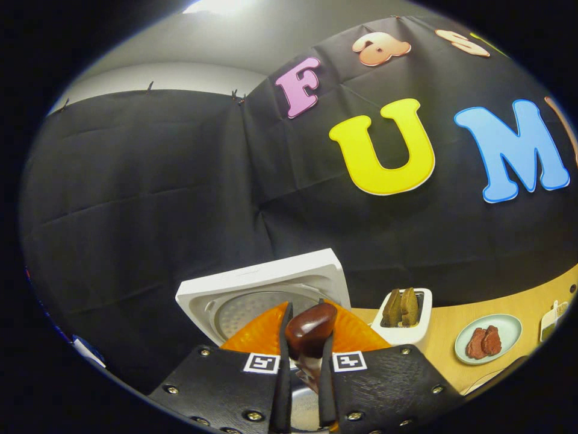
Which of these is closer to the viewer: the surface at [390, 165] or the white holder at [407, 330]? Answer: the white holder at [407, 330]
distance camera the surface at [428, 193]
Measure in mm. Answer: roughly 430 mm
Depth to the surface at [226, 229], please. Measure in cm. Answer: roughly 81.5 cm
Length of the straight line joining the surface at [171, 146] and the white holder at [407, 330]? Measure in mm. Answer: roughly 1106 mm
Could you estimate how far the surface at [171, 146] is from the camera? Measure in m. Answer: roughly 0.727 m
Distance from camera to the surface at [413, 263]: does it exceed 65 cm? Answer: nope
